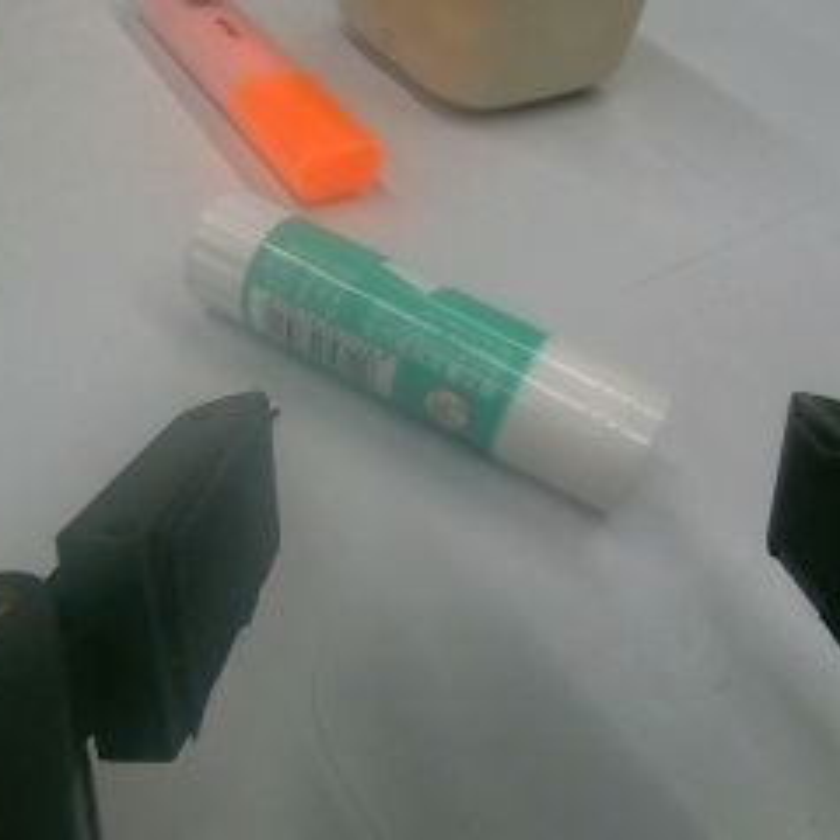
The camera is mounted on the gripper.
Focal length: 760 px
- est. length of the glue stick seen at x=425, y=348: 3.8 inches.
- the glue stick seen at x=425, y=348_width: 1.0 inches.
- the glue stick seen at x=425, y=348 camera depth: 5.4 inches.
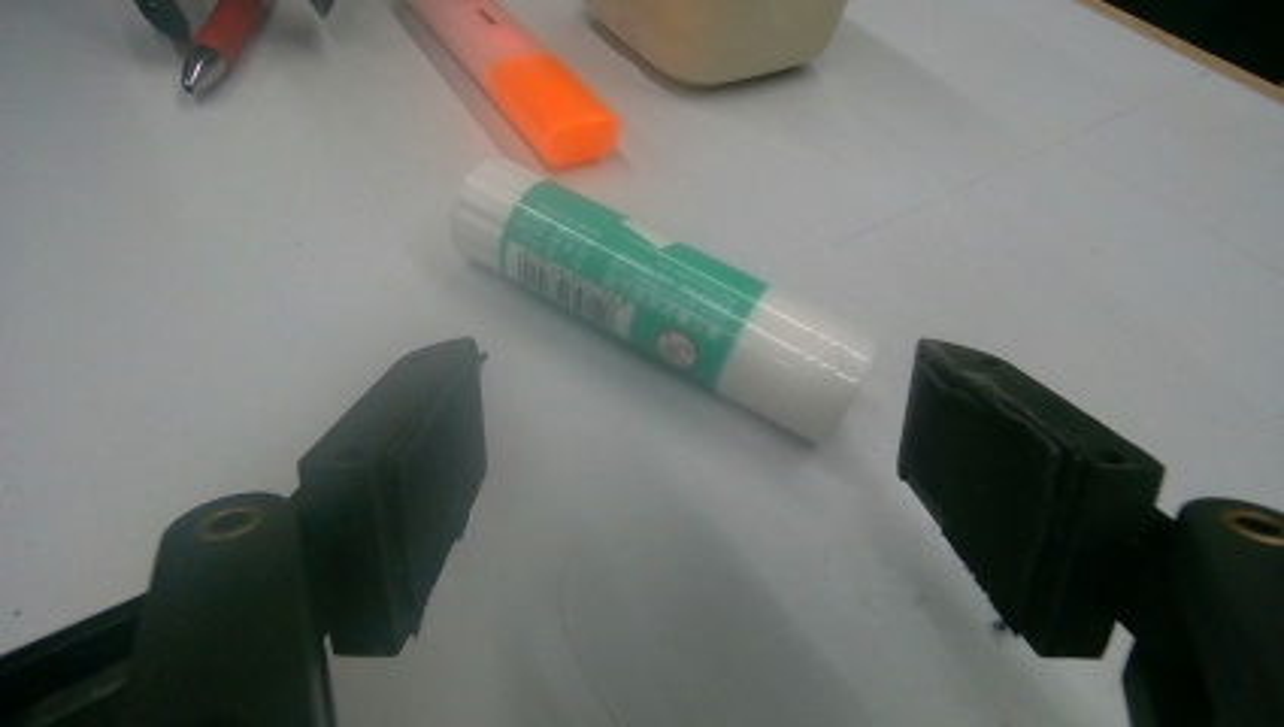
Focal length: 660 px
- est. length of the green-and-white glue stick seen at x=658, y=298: 3.8 inches.
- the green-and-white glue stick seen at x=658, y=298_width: 1.0 inches.
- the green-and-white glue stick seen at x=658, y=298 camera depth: 5.4 inches.
